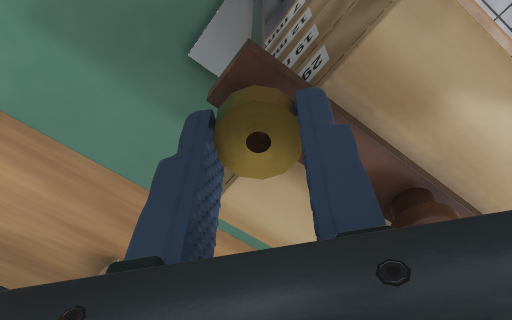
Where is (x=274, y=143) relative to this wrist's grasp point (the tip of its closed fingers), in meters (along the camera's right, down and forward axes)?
(0.005, 0.008, -0.013)

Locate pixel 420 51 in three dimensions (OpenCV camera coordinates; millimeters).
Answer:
(68, -45, 168)

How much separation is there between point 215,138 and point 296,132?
2.8 centimetres

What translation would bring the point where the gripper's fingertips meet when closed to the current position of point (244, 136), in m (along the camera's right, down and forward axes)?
(-0.005, 0.006, -0.014)

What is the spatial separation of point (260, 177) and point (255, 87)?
0.107 ft

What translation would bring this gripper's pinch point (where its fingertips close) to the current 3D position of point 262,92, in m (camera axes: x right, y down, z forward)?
(0.001, -0.009, -0.016)

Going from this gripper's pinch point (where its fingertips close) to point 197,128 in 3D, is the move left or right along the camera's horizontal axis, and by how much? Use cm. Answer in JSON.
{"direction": "left", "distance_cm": 2.1}

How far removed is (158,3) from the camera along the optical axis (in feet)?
1.149

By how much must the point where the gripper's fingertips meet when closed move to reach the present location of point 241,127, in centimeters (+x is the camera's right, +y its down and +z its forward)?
(-0.6, 0.3, -1.6)

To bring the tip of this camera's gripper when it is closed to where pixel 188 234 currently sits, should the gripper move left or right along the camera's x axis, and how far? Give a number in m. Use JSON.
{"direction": "left", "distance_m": 0.017}

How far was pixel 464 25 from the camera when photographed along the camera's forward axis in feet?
0.531

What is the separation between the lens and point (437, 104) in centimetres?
18.2

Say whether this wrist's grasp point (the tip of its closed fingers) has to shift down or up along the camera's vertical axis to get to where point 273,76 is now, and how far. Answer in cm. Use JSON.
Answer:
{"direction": "up", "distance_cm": 2.0}

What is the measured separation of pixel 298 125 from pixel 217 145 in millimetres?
29

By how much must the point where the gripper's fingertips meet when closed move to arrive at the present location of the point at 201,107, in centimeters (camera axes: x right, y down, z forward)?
(-5.6, -3.9, 25.4)

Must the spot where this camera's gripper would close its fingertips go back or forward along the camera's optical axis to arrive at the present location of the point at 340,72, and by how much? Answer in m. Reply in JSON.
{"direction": "forward", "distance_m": 0.021}

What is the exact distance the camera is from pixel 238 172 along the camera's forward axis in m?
0.147

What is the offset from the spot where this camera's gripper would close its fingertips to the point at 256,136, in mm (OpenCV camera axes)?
(-1, 5, -1)

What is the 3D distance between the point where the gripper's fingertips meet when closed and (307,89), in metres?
0.023

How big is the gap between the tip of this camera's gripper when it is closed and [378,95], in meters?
0.061
